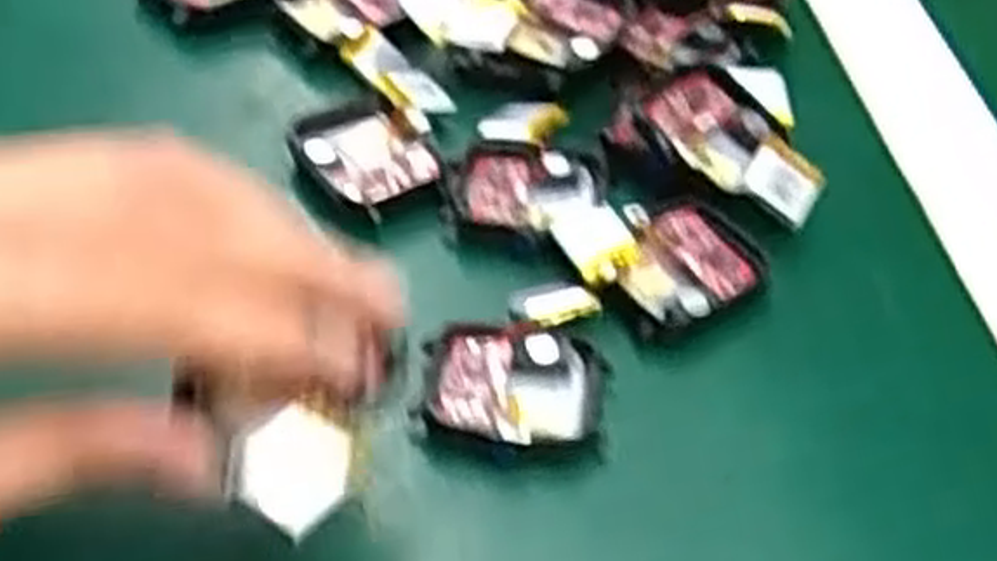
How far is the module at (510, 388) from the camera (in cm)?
33.6
